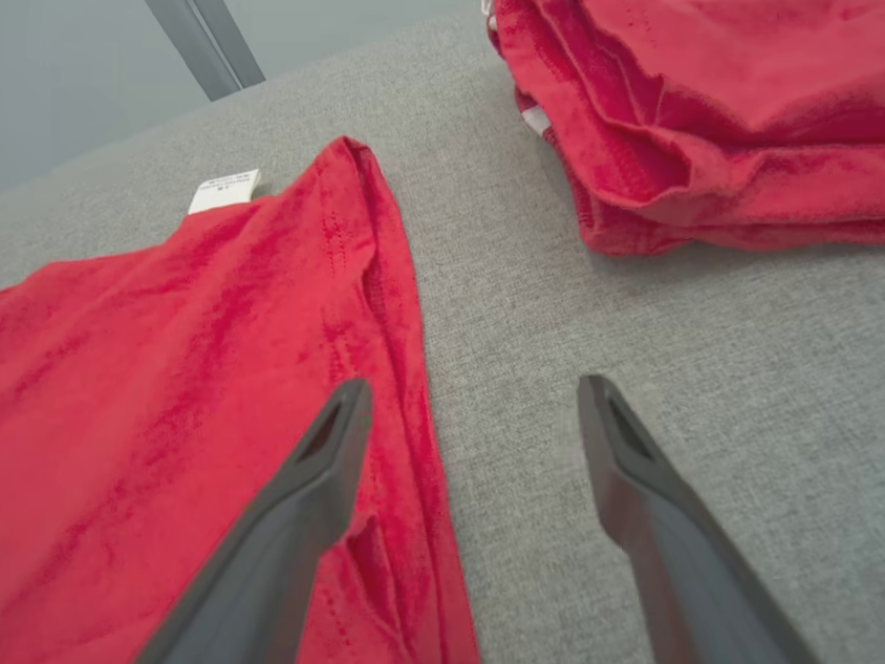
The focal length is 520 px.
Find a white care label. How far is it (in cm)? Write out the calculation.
Position in the image: (228, 191)
Opposite edges: (193, 199), (257, 184)
Span in pixels = √((257 − 193)² + (199 − 184)²) = 66 px
Real span ≈ 3.0 cm
Distance from the camera = focal length × real span / span in pixels = 520 × 3.0 / 66 = 23.6 cm
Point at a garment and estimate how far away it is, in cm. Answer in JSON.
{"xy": [22, 482], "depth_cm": 16.4}
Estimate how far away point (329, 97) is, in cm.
28.8
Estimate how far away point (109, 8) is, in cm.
54.6
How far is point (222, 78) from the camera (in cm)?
62.5
